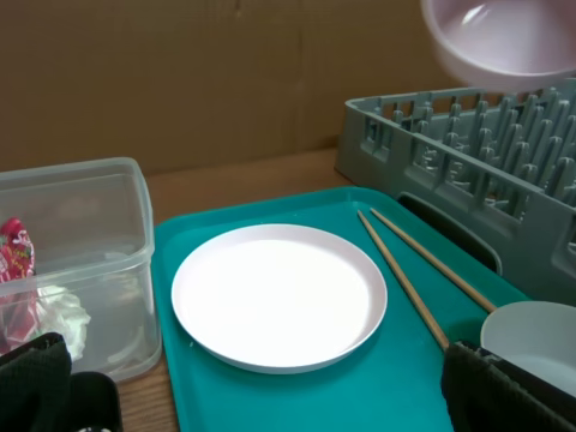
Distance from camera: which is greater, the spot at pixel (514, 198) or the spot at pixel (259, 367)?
The spot at pixel (514, 198).
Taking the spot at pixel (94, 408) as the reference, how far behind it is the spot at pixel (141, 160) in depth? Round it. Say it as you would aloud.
Thirty-five centimetres.
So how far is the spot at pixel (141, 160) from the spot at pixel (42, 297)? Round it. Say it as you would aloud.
Thirty-nine centimetres.
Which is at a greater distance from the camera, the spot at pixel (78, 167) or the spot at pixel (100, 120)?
The spot at pixel (100, 120).
